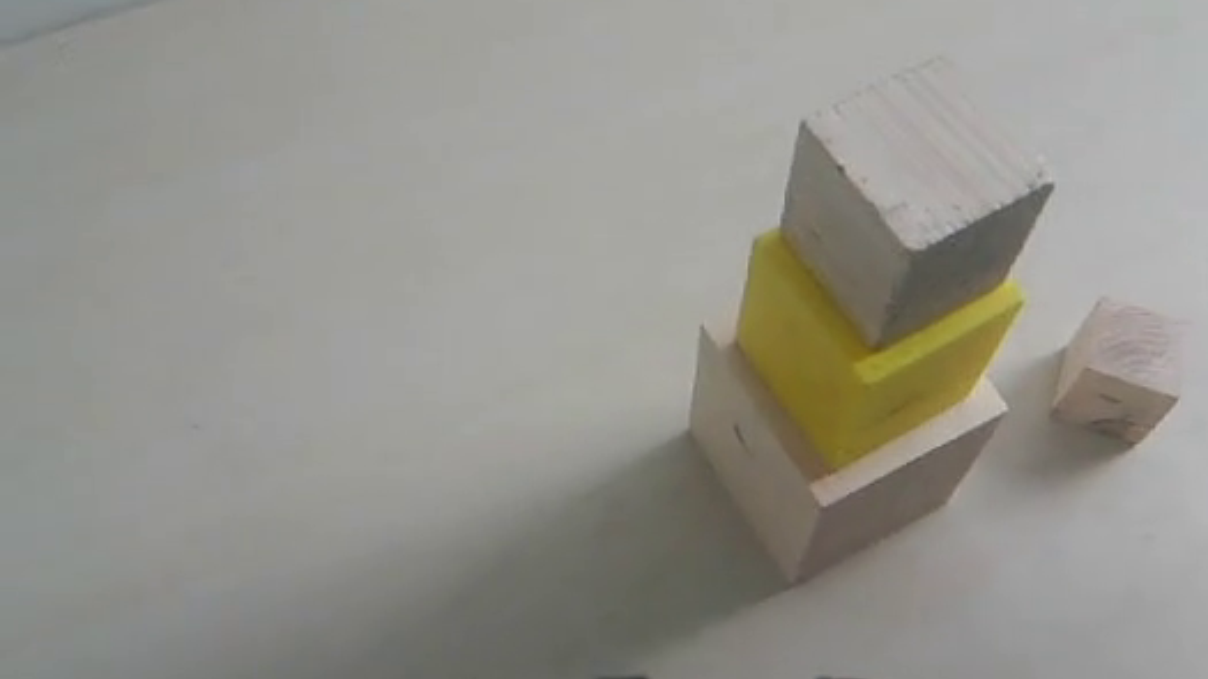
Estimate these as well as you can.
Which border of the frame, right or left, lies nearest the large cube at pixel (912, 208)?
right
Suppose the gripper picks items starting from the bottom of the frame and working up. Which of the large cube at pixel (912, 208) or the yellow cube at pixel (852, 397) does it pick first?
the yellow cube
